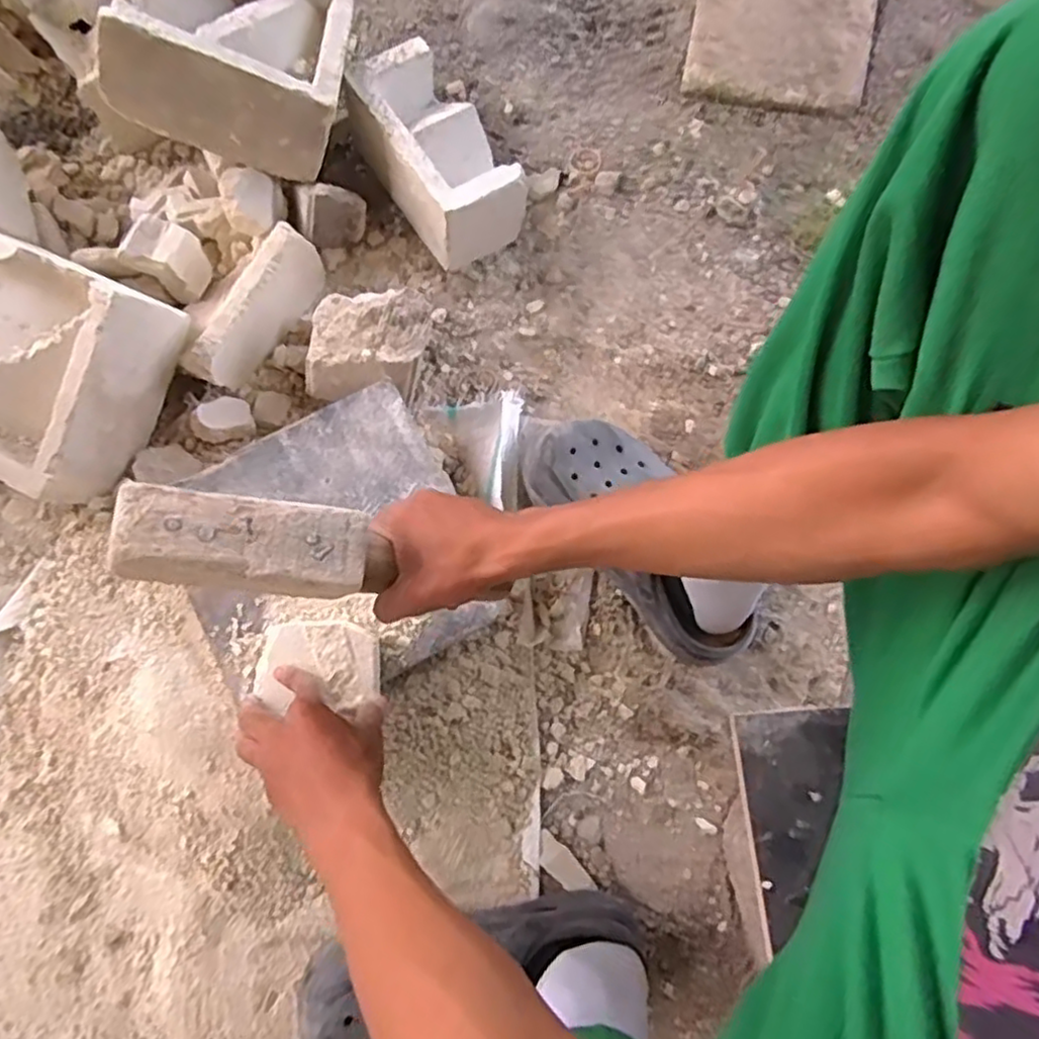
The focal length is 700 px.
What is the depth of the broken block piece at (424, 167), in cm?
74.1
